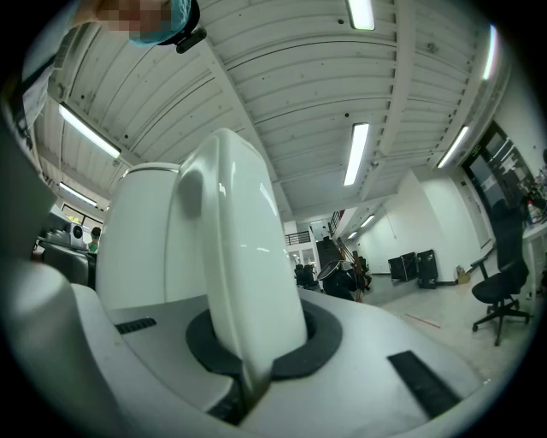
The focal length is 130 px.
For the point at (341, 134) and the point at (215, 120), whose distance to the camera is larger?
Farther: the point at (341, 134)
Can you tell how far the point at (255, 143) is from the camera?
Its depth is about 1.44 m.
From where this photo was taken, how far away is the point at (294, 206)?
3.28 m.
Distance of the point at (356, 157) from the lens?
I'd estimate 1.42 m.
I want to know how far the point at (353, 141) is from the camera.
Depth: 1.20 m.
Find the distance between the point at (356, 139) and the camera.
The depth is 1.17 m.
